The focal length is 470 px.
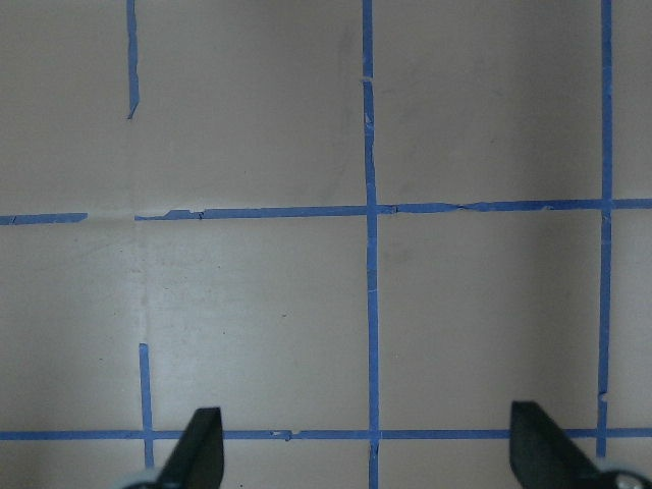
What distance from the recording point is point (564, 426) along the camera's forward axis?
0.50m

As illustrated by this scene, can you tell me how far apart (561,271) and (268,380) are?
12.90 inches

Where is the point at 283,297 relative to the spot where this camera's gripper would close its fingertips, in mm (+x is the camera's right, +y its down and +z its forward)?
(-59, -1, 343)

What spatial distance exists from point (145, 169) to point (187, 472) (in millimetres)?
440

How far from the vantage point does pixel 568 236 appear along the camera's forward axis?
484mm

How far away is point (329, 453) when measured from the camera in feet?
1.68

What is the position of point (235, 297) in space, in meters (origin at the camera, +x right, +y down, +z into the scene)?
(-0.098, 0.057, 0.505)

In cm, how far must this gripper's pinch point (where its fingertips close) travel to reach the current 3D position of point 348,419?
37.3

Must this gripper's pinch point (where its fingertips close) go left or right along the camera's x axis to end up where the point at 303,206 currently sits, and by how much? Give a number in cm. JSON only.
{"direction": "left", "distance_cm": 3.8}

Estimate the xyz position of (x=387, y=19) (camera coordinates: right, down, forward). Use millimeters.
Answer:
(60, -226, 476)

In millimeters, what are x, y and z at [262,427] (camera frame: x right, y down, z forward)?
(-71, 199, 515)

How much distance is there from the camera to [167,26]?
0.49m

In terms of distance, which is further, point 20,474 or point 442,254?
point 20,474

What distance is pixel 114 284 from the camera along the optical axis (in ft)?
1.67

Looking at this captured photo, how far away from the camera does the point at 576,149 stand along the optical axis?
47.7 cm

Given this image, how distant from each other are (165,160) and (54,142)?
12.1 cm

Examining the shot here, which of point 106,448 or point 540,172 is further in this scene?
point 106,448

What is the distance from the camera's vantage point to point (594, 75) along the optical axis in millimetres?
470

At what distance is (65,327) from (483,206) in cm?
46.5

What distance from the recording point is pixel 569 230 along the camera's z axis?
483 millimetres

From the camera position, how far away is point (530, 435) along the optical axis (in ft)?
0.43

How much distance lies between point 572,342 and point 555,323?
0.088 ft

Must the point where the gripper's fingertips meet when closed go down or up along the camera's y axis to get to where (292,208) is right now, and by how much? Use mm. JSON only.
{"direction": "up", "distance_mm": 96}

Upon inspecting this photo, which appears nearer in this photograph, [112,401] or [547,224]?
[547,224]

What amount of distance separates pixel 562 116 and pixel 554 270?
15.6cm
